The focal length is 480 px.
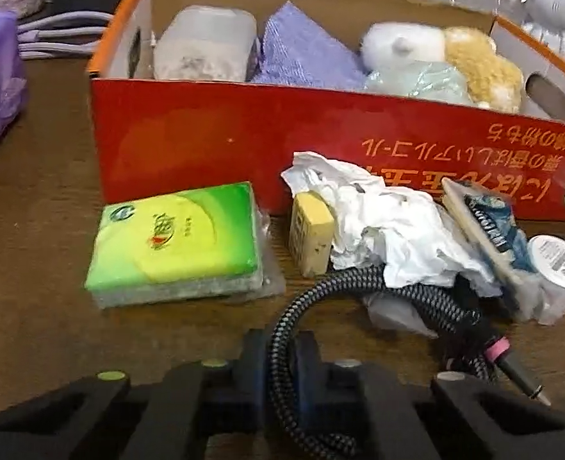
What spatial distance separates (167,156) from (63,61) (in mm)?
225

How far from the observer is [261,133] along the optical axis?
19.7 cm

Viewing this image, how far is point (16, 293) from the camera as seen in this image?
0.18 meters

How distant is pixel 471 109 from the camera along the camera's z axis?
0.663ft

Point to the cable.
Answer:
(296, 312)

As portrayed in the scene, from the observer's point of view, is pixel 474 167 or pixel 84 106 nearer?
pixel 474 167

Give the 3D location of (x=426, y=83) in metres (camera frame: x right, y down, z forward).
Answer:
(0.084, -0.085, 0.261)

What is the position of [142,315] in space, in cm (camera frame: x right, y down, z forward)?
(-5.5, 3.3, 18.0)

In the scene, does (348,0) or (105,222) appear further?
(348,0)

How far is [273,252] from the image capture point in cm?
21.3

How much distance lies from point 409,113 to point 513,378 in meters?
0.12

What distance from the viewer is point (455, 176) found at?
23.0 centimetres

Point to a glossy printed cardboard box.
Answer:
(220,142)

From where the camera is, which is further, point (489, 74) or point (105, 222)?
point (489, 74)

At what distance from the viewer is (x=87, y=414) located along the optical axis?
0.249 feet

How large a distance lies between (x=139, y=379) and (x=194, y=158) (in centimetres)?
9.4

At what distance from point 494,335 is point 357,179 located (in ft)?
0.28

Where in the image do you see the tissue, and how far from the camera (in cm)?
(387, 219), 19.3 cm

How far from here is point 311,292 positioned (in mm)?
175

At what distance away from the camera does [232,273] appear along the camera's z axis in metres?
0.17
